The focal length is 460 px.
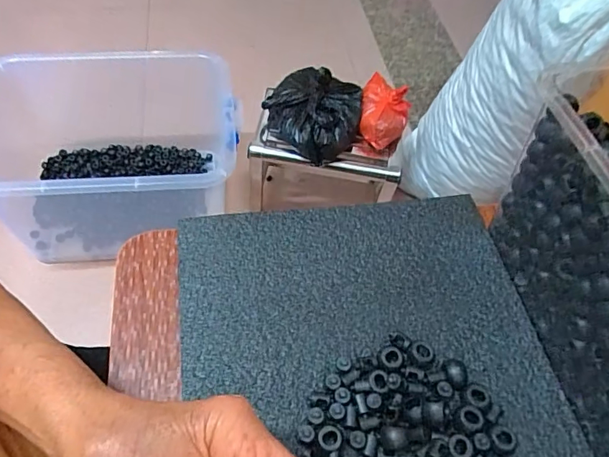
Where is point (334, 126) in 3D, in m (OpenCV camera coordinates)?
(0.055, -0.187, 0.851)

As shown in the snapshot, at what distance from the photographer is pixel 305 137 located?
2.795 feet

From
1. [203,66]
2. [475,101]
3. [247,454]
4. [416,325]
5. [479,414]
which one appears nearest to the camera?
[247,454]

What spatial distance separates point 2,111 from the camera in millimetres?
1006

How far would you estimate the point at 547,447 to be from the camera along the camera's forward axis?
29.4cm

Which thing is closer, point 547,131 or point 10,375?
point 10,375

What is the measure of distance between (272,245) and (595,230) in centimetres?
21.0

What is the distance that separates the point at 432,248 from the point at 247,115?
122.2cm

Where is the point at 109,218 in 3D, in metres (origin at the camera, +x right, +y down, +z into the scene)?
(-0.407, -0.021, 0.937)

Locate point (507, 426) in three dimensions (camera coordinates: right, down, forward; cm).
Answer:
(12.8, 12.5, 29.7)

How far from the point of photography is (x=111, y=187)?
2.314ft

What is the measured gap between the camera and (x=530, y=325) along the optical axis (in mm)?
345

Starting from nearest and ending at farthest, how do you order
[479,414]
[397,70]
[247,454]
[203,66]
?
[247,454] < [479,414] < [203,66] < [397,70]

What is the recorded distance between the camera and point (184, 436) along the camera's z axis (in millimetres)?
199

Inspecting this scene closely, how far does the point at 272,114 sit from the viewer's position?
35.06 inches

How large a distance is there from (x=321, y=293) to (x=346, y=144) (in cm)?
56.6

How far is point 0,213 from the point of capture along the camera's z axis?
93.3 cm

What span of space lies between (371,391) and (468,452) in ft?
0.210

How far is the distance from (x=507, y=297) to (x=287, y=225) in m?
0.176

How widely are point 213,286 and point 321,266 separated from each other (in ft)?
0.270

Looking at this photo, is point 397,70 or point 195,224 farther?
point 397,70

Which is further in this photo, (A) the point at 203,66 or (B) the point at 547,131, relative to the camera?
(A) the point at 203,66

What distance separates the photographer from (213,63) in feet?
2.998
